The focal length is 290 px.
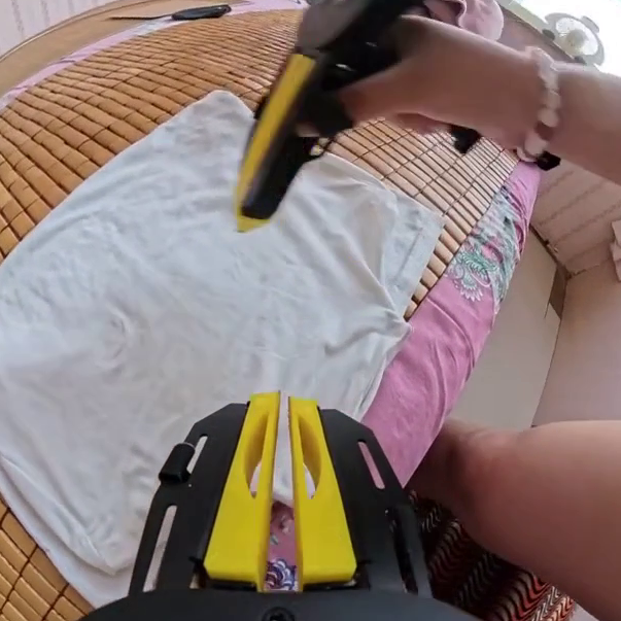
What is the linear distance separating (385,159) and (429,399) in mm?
333

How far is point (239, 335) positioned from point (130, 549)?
207 millimetres

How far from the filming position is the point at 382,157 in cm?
40.1

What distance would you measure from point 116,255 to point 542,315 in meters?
1.755

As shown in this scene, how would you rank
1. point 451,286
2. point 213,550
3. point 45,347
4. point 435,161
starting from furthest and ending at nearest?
1. point 435,161
2. point 451,286
3. point 45,347
4. point 213,550

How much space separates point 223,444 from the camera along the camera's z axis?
8.4 cm

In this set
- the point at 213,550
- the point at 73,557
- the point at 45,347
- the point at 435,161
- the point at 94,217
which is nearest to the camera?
the point at 213,550

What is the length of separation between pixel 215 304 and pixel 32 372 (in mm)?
186

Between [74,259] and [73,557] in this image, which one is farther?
[74,259]

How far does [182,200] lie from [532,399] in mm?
1506

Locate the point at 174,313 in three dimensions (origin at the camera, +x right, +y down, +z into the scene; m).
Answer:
(-0.118, -0.002, 0.240)

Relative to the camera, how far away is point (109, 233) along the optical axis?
0.259 meters

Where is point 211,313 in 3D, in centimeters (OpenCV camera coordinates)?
(-8.6, 0.0, 24.8)

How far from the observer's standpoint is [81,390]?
0.632 ft

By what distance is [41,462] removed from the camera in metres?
0.156

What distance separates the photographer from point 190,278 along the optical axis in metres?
0.257

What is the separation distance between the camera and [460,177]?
0.446 meters

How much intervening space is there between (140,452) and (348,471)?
0.193m

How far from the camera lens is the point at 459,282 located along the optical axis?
0.348 metres

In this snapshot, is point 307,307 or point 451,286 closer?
point 307,307

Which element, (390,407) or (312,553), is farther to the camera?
(390,407)

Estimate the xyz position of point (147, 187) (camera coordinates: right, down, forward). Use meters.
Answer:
(-0.175, -0.149, 0.292)

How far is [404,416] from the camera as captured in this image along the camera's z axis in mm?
261
